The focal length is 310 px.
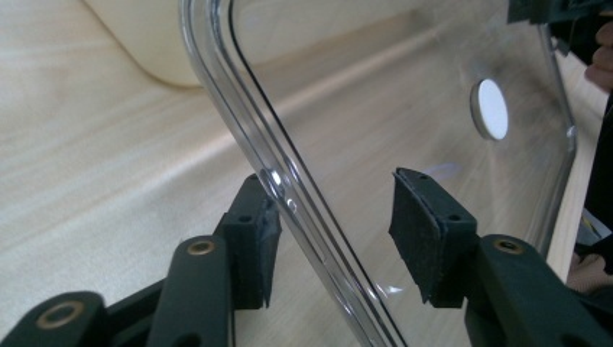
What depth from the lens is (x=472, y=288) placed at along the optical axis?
71 mm

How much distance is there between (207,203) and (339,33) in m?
0.161

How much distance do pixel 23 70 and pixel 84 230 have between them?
0.077m

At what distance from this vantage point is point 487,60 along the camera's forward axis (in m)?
0.323

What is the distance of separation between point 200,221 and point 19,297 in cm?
5.9

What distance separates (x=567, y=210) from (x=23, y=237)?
0.330 meters

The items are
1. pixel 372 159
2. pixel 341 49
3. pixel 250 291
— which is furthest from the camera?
pixel 341 49

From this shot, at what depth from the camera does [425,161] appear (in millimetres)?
205

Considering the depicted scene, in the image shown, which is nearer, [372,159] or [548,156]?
[372,159]

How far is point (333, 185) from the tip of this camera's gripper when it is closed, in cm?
5.2

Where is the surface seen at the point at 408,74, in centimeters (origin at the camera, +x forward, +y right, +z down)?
(24.6, 8.0, -7.8)

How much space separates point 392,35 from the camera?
26.6 centimetres

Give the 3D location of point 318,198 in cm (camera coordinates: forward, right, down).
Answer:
(15.3, 0.6, 1.2)

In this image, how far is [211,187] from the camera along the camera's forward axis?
5.45 inches

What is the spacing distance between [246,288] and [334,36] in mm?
198

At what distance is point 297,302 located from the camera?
129mm

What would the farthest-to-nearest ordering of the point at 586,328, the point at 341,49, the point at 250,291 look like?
the point at 341,49
the point at 250,291
the point at 586,328

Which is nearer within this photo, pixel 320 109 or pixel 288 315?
pixel 288 315

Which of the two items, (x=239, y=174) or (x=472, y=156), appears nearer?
(x=239, y=174)

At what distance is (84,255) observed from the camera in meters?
0.108

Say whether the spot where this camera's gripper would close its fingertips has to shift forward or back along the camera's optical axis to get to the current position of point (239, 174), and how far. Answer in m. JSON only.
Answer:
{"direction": "forward", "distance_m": 0.032}

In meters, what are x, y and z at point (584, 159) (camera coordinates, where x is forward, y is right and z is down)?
(0.299, 0.267, -0.013)

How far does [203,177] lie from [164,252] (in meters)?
0.036

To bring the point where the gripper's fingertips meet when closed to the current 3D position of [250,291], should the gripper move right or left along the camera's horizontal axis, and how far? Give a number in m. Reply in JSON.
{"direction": "left", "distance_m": 0.023}

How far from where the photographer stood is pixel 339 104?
0.197 metres

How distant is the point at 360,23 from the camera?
244 mm

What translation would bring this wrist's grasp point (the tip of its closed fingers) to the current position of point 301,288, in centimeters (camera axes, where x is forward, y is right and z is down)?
(1.9, -1.2, 4.1)
